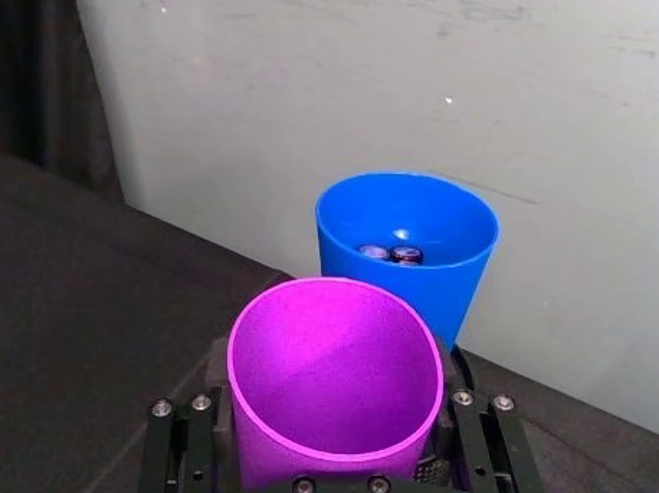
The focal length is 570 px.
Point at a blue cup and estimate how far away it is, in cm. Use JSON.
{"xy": [387, 210], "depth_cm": 23.0}
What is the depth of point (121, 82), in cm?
89.6
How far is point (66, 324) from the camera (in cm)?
39.2
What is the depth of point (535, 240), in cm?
60.3
